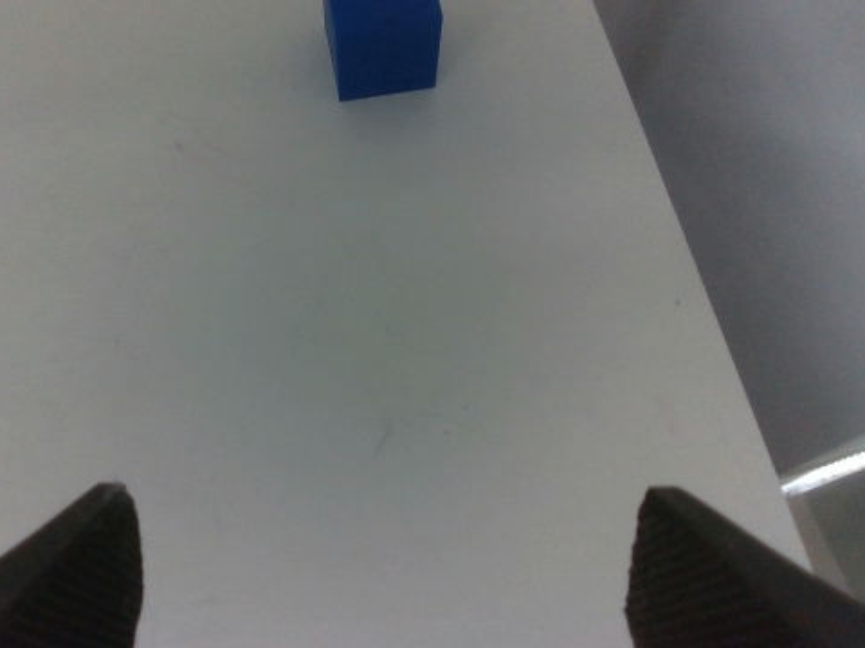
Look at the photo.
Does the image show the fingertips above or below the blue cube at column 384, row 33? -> below
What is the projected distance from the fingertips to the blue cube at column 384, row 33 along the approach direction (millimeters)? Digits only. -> 308
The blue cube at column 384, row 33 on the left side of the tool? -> no
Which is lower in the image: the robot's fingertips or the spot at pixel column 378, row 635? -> the spot at pixel column 378, row 635
